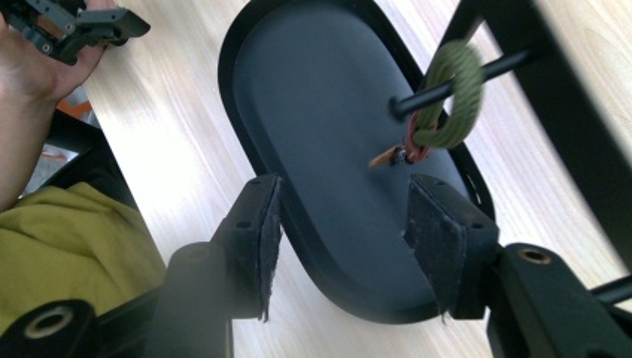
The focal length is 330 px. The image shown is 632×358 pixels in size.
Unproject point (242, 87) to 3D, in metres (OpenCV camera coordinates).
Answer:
(-0.068, -0.085, 0.302)

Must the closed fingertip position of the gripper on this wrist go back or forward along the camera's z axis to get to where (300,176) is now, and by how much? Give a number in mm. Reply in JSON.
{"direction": "forward", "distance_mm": 178}

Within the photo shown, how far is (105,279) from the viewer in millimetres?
346

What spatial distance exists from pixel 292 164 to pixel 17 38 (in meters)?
0.239

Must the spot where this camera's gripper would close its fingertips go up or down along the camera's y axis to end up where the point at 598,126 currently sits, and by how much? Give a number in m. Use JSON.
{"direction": "up", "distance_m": 0.020}

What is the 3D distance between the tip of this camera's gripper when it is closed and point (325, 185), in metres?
0.173

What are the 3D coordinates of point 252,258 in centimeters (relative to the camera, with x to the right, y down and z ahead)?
(-1.4, 1.8, 7.3)

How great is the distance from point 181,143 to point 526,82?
11.33 inches

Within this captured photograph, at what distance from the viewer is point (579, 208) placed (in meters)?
0.256

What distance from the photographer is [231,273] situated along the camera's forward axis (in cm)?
7.4

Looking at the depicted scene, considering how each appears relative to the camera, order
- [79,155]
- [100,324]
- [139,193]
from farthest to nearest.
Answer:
[79,155] → [139,193] → [100,324]

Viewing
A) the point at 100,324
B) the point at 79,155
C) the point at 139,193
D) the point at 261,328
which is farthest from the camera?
the point at 79,155

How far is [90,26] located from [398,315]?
307 mm

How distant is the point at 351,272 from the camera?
28.0 centimetres

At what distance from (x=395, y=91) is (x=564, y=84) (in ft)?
0.653

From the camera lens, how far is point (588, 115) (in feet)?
0.269

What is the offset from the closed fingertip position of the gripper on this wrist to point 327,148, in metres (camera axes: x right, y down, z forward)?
(0.001, -0.033, 0.174)

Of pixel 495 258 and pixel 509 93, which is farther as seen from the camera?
pixel 509 93

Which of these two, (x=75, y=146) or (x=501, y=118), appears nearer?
(x=501, y=118)

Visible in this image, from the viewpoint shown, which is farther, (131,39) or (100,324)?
(131,39)

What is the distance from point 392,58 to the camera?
279 mm

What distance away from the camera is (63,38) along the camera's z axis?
0.733 ft

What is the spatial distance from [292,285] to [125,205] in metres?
0.245

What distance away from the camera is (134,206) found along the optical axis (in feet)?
1.294

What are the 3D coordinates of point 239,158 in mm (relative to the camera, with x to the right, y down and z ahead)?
(-71, -18, 302)

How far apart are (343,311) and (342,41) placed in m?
0.238

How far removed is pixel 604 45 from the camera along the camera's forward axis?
25.7 centimetres
